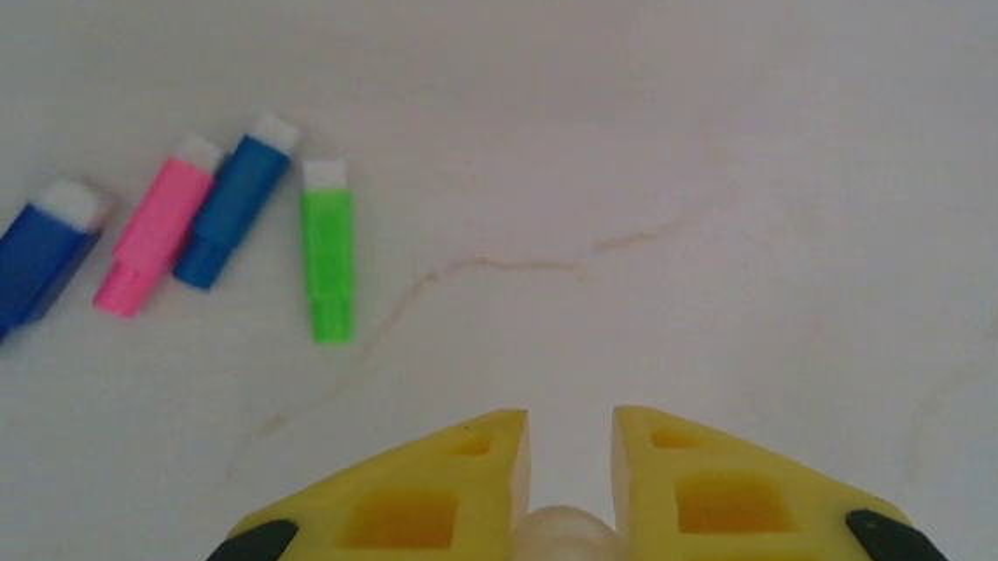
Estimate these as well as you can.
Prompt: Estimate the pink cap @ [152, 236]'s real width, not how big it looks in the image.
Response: about 0.4 in

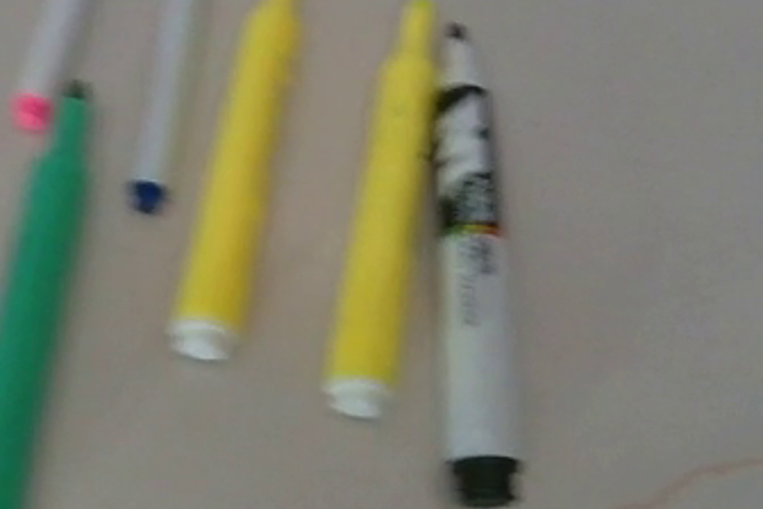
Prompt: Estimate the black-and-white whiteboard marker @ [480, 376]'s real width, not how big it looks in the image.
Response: about 0.6 in

